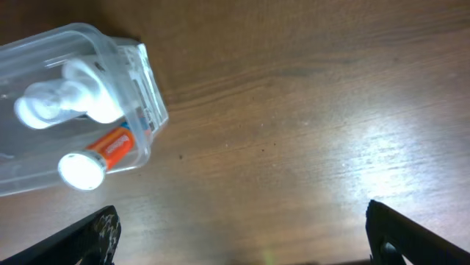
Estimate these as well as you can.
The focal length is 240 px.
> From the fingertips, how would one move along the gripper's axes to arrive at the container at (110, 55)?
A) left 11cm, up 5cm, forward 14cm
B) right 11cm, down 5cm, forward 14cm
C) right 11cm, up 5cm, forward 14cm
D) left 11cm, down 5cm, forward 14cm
A
